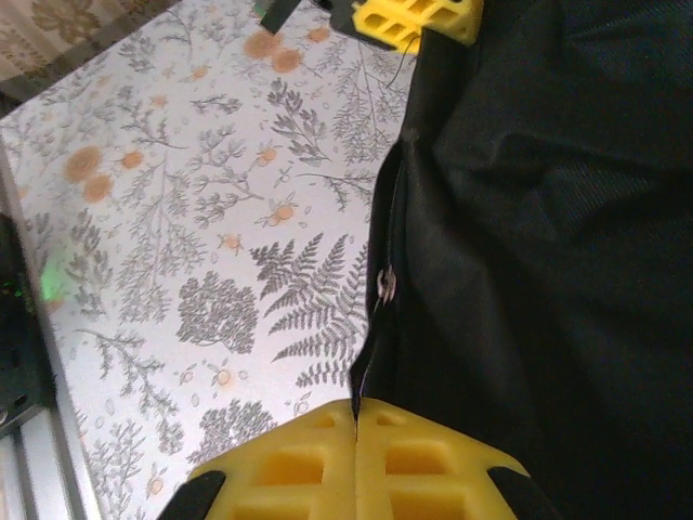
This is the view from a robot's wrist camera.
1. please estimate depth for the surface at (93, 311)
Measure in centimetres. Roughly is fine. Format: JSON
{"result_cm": 32}
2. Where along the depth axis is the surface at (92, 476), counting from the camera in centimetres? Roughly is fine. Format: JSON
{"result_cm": 26}
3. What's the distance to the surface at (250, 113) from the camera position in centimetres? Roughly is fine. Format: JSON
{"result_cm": 36}
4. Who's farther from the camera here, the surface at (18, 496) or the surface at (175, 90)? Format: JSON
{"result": "surface at (175, 90)"}
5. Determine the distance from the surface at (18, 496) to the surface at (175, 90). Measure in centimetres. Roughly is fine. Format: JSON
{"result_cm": 34}
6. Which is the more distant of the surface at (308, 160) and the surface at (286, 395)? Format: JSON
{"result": "surface at (308, 160)"}
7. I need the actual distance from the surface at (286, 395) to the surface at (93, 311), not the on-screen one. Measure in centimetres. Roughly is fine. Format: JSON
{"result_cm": 17}
